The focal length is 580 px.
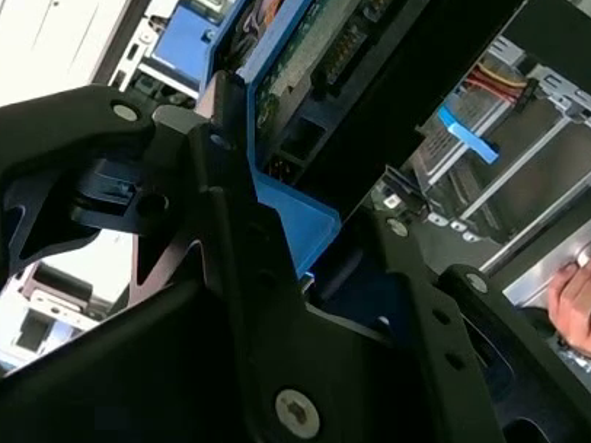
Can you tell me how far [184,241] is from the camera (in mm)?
99

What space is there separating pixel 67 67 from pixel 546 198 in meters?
0.442

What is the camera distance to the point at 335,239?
0.445 ft

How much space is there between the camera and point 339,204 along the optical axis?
0.134 m

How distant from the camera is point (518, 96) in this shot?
372 mm

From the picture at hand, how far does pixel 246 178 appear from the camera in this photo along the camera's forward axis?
108 mm

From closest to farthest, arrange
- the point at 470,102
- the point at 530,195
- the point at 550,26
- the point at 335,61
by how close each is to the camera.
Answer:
the point at 335,61 → the point at 550,26 → the point at 470,102 → the point at 530,195

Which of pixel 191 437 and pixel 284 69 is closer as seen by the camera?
pixel 191 437

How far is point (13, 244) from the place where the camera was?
90 millimetres

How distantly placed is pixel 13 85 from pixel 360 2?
534mm

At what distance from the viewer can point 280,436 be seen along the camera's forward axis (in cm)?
6.5

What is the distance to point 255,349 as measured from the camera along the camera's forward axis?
0.073m

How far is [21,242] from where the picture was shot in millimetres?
92

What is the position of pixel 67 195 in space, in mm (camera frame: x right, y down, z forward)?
(-42, -5, 102)

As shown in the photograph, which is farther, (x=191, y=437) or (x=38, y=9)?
(x=38, y=9)

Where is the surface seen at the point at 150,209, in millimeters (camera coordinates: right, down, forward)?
(-29, -2, 112)

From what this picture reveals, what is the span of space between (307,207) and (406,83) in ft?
0.109

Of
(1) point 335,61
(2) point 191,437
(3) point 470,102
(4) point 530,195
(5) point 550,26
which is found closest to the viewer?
(2) point 191,437

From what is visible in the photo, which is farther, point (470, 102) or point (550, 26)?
point (470, 102)

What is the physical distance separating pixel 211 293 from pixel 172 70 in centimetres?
30.9

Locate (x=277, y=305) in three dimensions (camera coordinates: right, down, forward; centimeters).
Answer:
(-0.3, 1.2, 8.2)

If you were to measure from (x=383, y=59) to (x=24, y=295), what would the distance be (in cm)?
46.1

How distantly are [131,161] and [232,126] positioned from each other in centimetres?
3.0
